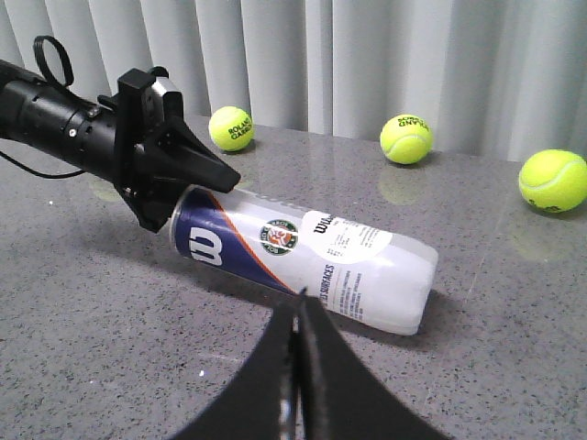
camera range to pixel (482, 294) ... 0.391 m
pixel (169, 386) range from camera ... 0.325 m
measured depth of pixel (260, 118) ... 0.818 m
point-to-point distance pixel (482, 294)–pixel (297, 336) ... 0.342 m
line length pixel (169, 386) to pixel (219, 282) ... 0.115 m
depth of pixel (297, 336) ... 0.095 m
